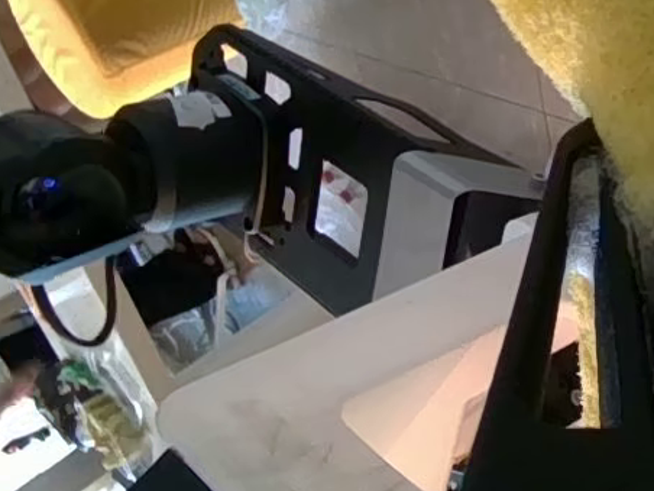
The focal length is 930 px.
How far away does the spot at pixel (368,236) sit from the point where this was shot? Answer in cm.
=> 60.2 cm
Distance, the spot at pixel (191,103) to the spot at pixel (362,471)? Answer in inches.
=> 14.7 in
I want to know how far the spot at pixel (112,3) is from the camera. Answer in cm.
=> 216.6 cm
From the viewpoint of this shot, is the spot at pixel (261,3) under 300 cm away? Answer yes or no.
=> yes
